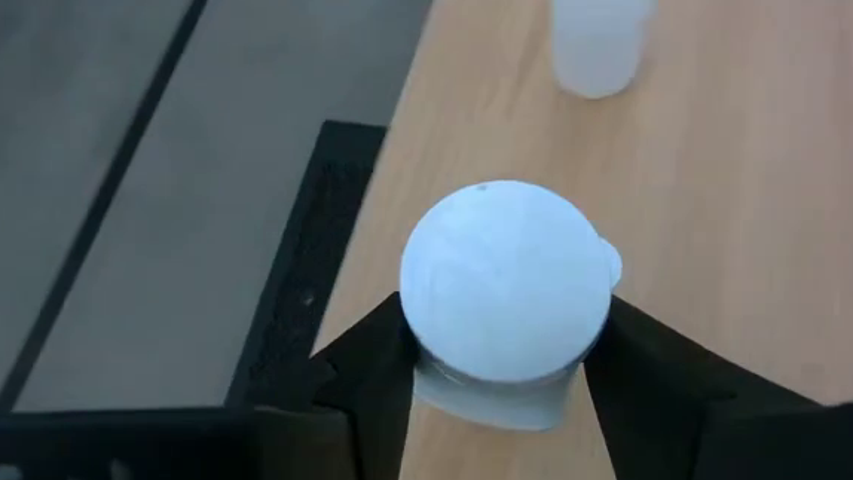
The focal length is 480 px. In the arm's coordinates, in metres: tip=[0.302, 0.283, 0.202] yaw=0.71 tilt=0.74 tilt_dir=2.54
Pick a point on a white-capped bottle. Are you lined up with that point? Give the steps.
White-capped bottle: at (506, 280)
Going straight down, the gripper lands at: (493, 314)
Offset right in the image ≈ 0.006 m
Offset up in the image ≈ 0.001 m
Image right, in the arm's axes = (cos(yaw), sin(yaw)) = (cos(0.71), sin(0.71)) = (0.758, 0.652)
Image up, in the arm's axes = (-sin(yaw), cos(yaw)) = (-0.652, 0.758)
Move = offset right × image right + offset up × image up = 0.006 × (0.758, 0.652) + 0.001 × (-0.652, 0.758) = (0.004, 0.005) m
Target = tip + move = (0.302, 0.283) + (0.004, 0.005) = (0.306, 0.288) m
Distance to move = √(0.004² + 0.005²) = 0.006 m
Lined up (within 0.02 m)? 0.006 < 0.02, so yes
